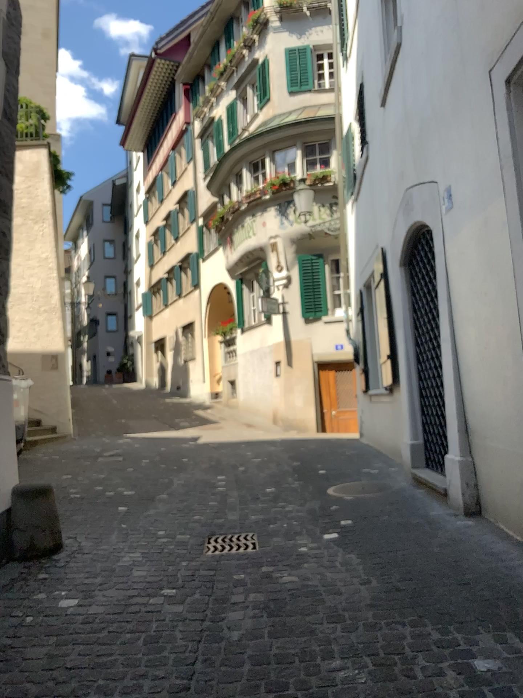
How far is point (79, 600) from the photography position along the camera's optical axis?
3.17m

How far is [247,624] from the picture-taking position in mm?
2795

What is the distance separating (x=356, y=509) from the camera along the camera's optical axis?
4.82m

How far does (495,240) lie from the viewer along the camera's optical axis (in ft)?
11.7

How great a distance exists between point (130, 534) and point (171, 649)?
1882 mm

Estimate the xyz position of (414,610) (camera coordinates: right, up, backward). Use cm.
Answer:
(72, -126, -281)

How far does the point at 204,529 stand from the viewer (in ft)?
14.7

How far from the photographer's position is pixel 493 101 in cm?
345

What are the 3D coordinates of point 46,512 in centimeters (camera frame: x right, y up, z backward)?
(-150, -115, -407)

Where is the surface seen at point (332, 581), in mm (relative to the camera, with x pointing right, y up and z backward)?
(389, -1302, -3277)

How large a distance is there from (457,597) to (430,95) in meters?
3.73

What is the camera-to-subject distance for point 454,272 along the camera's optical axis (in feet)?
14.2

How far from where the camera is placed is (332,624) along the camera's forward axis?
8.98 ft

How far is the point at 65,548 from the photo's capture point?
4.08 meters

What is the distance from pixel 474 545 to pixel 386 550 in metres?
0.54
